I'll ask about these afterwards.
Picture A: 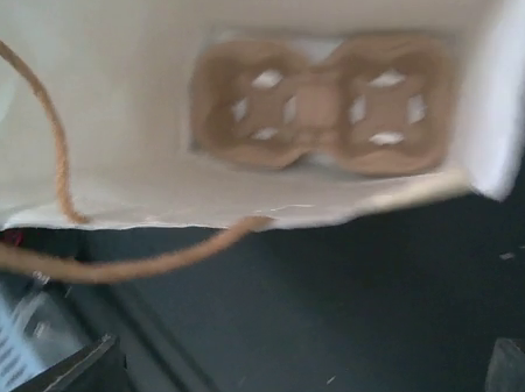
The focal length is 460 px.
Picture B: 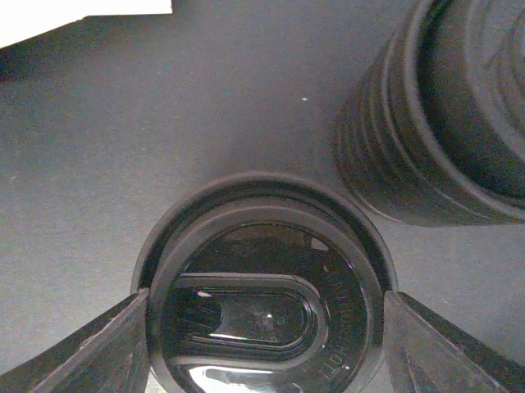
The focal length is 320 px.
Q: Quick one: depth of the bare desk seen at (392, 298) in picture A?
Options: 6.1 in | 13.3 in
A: 13.3 in
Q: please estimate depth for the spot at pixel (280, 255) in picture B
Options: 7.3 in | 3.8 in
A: 3.8 in
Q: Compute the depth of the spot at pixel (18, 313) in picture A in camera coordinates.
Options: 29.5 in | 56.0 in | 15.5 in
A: 15.5 in
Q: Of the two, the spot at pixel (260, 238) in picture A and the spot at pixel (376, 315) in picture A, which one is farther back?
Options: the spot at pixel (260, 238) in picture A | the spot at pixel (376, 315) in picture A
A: the spot at pixel (260, 238) in picture A
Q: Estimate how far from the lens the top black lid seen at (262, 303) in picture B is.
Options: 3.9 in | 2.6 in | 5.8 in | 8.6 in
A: 3.9 in
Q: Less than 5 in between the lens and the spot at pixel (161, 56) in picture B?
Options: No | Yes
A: No
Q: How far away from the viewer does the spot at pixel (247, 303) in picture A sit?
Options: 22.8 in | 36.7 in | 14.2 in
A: 14.2 in
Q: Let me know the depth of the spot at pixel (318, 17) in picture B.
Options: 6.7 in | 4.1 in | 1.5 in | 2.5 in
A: 6.7 in
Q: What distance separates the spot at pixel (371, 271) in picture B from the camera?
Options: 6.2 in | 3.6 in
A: 3.6 in
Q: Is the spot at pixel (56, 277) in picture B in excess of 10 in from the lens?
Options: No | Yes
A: No
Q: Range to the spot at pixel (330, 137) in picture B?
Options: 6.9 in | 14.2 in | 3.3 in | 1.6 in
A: 6.9 in
